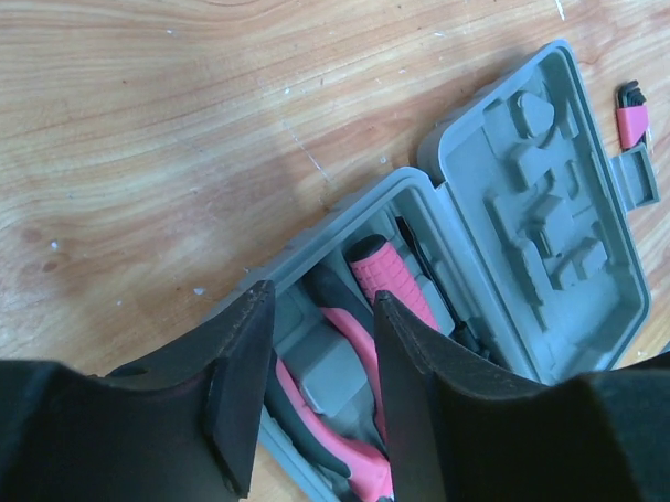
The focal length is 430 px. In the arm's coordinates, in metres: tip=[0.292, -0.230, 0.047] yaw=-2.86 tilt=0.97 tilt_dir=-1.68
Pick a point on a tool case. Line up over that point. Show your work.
Tool case: pixel (517, 201)
Where the gripper would land: (286, 285)
Error right in the image ≈ 0.144 m
Error up in the image ≈ 0.044 m
Image right, in the arm's axes = (cos(yaw), sin(yaw)) = (cos(-2.86), sin(-2.86)) = (-0.961, -0.278)
Image up, in the arm's axes = (-sin(yaw), cos(yaw)) = (0.278, -0.961)
Move = error right · image right + error up · image up = 0.144 · (-0.961, -0.278) + 0.044 · (0.278, -0.961) = (-0.126, -0.082) m
Goal = tip + move = (0.292, -0.230) + (-0.126, -0.082) = (0.166, -0.312) m
Length of the move = √((-0.126)² + (-0.082)²) = 0.150 m
Lined up to begin with (within 0.02 m)? 0.150 ≥ 0.02, so no
